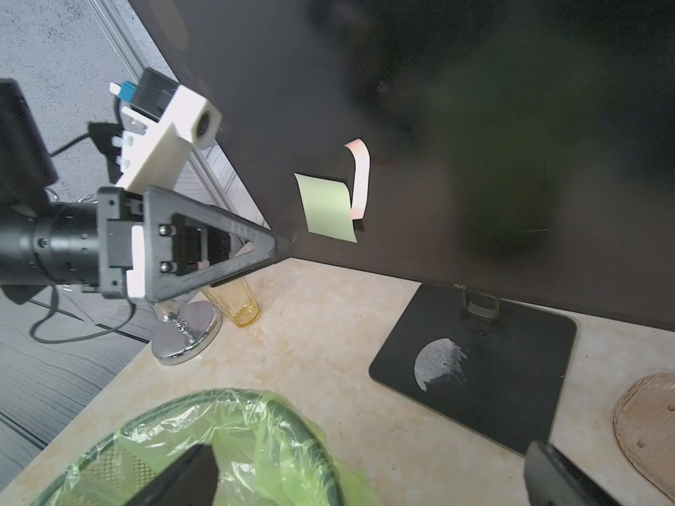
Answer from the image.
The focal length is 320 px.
hand lined up w/ the curled pink note at x=357, y=148 to within 3.3cm? Answer in JSON. Answer: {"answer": false}
hand lined up w/ the green sticky note at x=326, y=196 to within 4cm? Answer in JSON. Answer: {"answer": false}
How far must the end effector move forward until its tips are level with the green sticky note at x=326, y=196 (cm)? Answer in JSON. Answer: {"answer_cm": 29.4}
How far forward must the end effector still travel before its fingertips draw level with the curled pink note at x=357, y=148 (cm)? Answer in JSON. Answer: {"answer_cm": 24.7}
